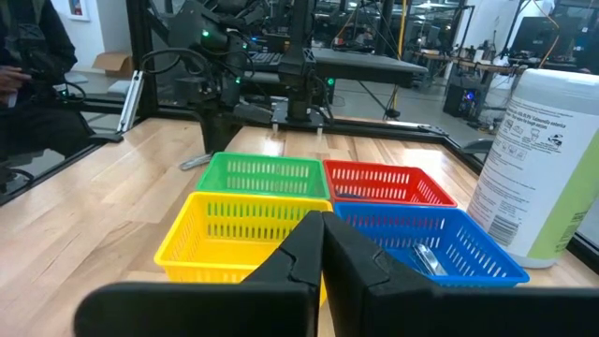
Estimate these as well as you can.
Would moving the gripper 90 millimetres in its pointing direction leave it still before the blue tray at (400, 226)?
Yes.
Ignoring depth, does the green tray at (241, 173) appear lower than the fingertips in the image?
No.
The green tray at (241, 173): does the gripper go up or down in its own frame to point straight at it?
Down.
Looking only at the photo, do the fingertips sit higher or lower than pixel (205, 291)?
Higher.
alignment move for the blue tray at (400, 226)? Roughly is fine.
Right: 108 millimetres, down: 126 millimetres.
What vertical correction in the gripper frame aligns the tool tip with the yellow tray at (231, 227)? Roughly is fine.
Down: 124 millimetres.
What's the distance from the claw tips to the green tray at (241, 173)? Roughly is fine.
About 343 millimetres.
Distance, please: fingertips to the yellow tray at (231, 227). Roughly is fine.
About 250 millimetres.
